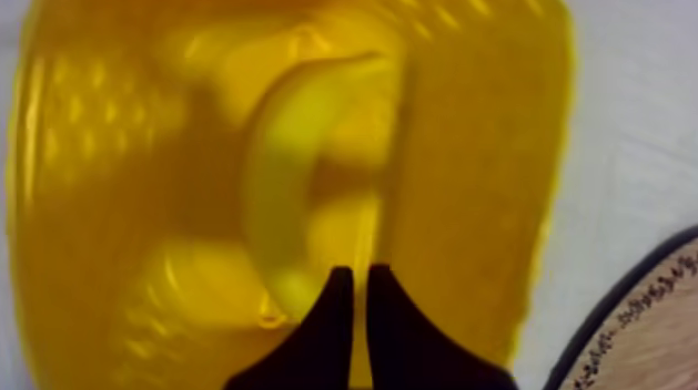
**camera to the banana near (276, 192) distance pls
Report lengths in millimeters.**
226

**What distance is the yellow basket near (482, 153) from the camera at (millimeters)?**
173

**Please tell me the depth of the spot at pixel (137, 104) as seen from the camera. Report lengths in millimeters.**
192

**The spot at pixel (397, 110) is how far from the camera (millimeters)?**
224

**From the camera, how far is the spot at pixel (2, 216) (millimeters)?**
223

**Say which is nearer to the lens: the spot at pixel (468, 124) or the spot at pixel (611, 60).**
spot at pixel (468, 124)

**what depth is the spot at pixel (417, 233) at
Report lengths in millimeters.**
214

